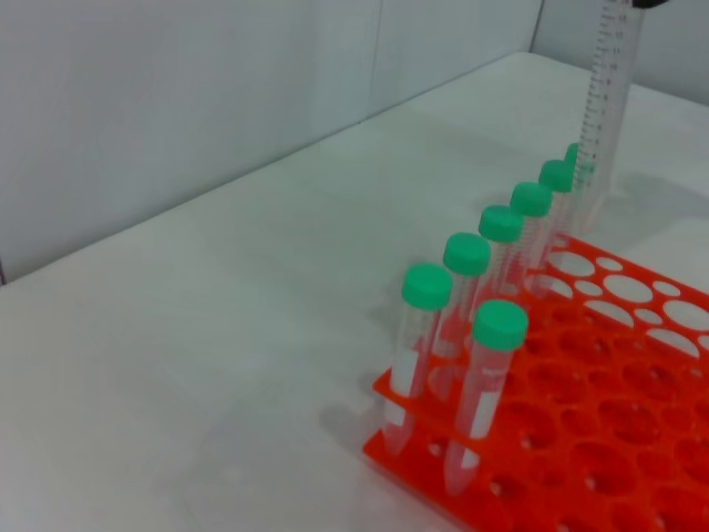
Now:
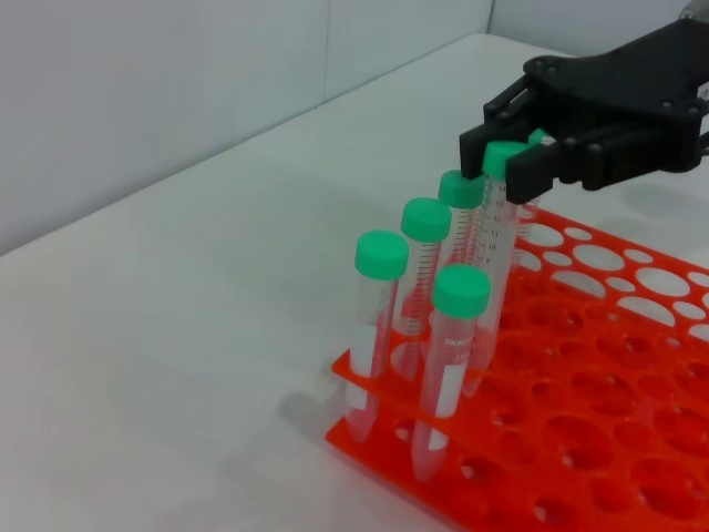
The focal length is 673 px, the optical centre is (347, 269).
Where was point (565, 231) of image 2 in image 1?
[597, 260]
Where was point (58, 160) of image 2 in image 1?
[120, 173]
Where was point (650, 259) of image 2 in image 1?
[678, 293]
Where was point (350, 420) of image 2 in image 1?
[387, 434]
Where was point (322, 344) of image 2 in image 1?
[361, 358]
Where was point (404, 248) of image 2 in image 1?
[449, 283]
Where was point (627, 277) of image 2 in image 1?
[655, 309]
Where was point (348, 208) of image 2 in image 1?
[387, 226]
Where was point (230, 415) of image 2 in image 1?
[275, 422]
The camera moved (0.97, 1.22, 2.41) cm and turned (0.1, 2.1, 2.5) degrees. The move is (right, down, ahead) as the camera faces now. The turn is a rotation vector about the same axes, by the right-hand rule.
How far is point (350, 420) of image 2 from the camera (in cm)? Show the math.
Match in image 1: (387, 434)
Lens distortion: small
Corrected for the turn = (387, 434) rotated by (-0.1, -2.1, -2.5) degrees = (369, 434)
Disparity in x = 369 − 350 = 19 px
Pixels from centre = 369 − 347 = 22 px
Depth = (focal length × move right − pixels from centre × move ahead) / disparity = (673 × 0.97 − 22 × 2.41) / 19 = (652.81 − 53.02) / 19 = 599.79 / 19 = 31.6 cm
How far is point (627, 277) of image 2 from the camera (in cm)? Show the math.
Match in image 1: (655, 309)
Lens distortion: small
Corrected for the turn = (655, 309) rotated by (-0.1, -2.1, -2.5) degrees = (627, 297)
Disparity in y = 297 − 277 = 20 px
Pixels from centre = 297 − 269 = 28 px
Depth = (focal length × move down − pixels from centre × move ahead) / disparity = (673 × 1.22 − 28 × 2.41) / 20 = (821.06 − 67.48) / 20 = 753.58 / 20 = 37.7 cm
